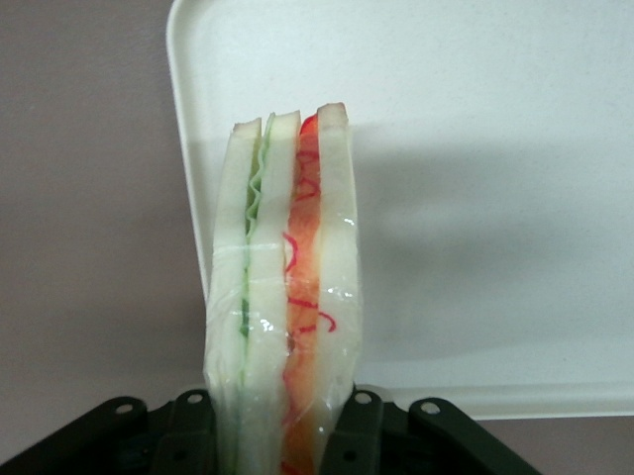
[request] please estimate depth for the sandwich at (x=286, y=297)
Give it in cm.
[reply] 11.7 centimeters, roughly.
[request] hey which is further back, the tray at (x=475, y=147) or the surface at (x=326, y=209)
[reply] It's the tray at (x=475, y=147).
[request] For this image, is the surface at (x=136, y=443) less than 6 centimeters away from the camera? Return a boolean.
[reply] False
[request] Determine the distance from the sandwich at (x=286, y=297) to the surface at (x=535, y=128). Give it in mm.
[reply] They're about 174 millimeters apart.
